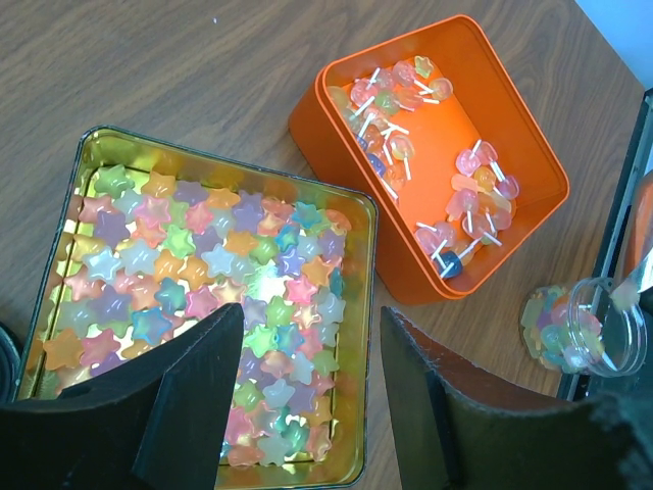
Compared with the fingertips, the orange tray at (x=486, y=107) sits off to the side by 15.3 centimeters to the right.
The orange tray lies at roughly 36.9 centimeters from the camera.
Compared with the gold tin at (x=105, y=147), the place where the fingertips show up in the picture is lower.
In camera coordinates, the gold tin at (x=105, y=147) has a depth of 21.7 centimeters.
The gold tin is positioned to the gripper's left.
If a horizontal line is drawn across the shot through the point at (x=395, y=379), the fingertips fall above it.
